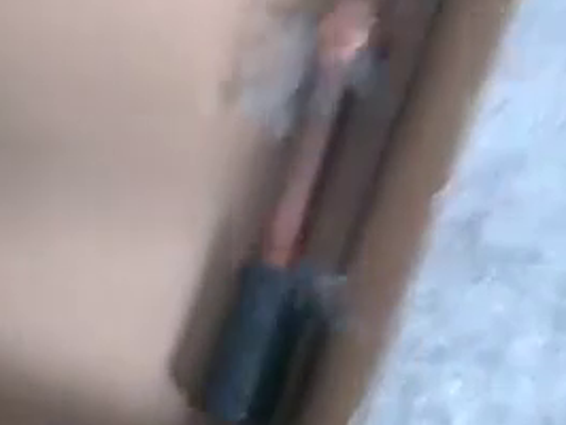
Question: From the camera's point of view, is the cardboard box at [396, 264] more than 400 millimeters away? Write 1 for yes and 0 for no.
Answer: 0

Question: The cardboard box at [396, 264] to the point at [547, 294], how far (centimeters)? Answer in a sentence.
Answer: The cardboard box at [396, 264] and the point at [547, 294] are 6.2 centimeters apart.

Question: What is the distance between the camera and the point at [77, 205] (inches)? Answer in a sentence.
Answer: The camera is separated from the point at [77, 205] by 8.1 inches.

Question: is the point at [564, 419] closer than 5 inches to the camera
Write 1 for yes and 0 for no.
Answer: 0

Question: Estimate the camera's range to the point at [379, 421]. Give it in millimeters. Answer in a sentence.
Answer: Looking through the camera, the point at [379, 421] is about 215 millimeters away.

